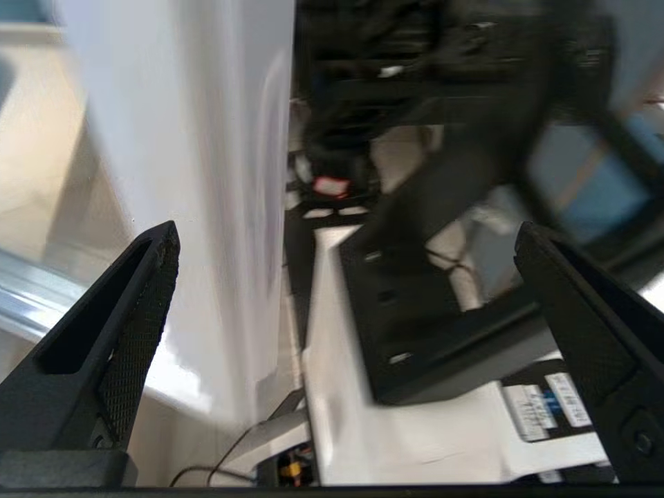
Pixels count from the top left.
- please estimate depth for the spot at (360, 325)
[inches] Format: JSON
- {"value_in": 8.3}
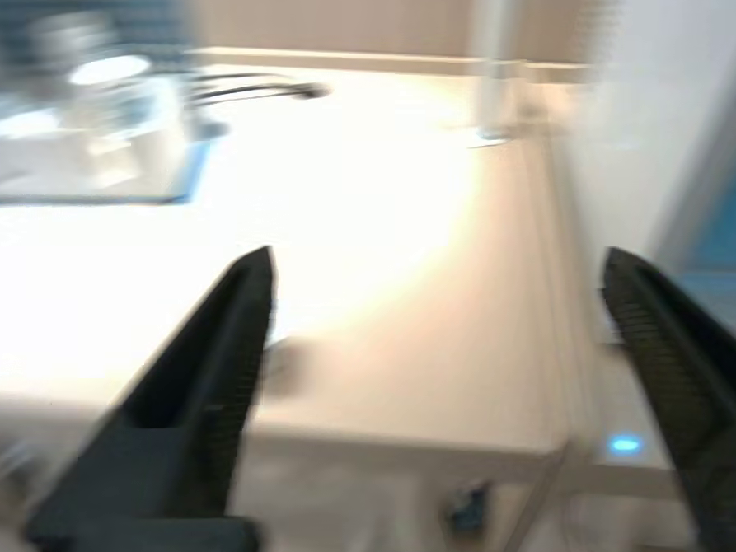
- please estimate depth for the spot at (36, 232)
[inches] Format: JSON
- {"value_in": 27.6}
